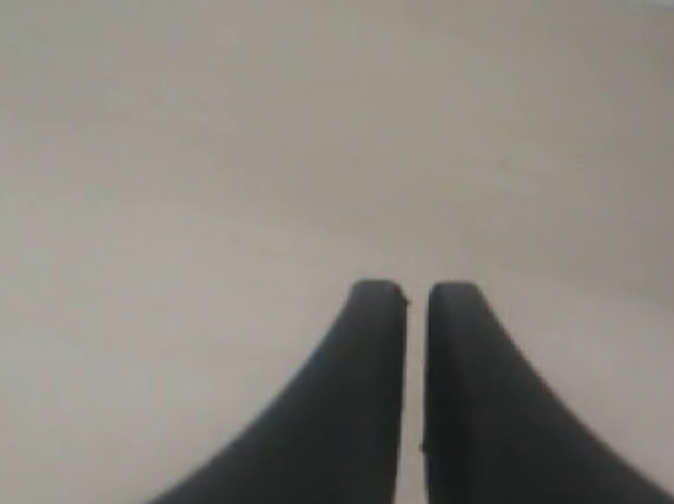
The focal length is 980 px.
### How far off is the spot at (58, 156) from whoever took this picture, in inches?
18.3 inches.

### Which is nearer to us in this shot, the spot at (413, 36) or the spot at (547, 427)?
The spot at (547, 427).

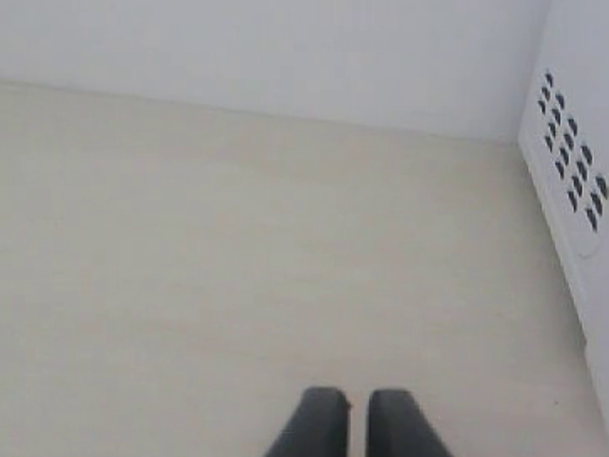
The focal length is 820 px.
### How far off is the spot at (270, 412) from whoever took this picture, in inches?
15.3 inches.

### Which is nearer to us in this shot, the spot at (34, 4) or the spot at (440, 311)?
The spot at (440, 311).

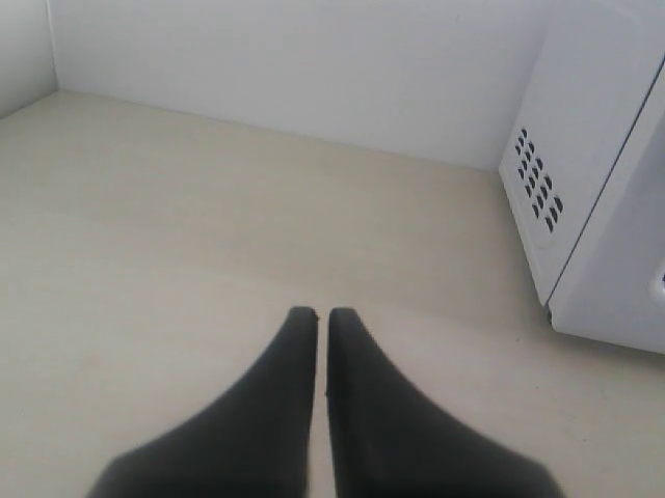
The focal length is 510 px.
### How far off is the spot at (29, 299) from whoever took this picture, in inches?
14.8 inches.

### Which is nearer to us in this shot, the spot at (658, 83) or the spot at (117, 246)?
The spot at (658, 83).

